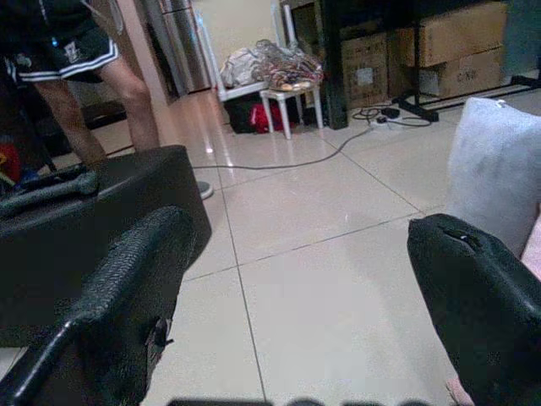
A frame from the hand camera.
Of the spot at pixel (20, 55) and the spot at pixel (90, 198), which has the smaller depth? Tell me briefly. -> It's the spot at pixel (90, 198).
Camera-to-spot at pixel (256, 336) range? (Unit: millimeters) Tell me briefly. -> I'd say 758 mm.
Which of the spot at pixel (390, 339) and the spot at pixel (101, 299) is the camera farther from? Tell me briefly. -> I think the spot at pixel (390, 339).
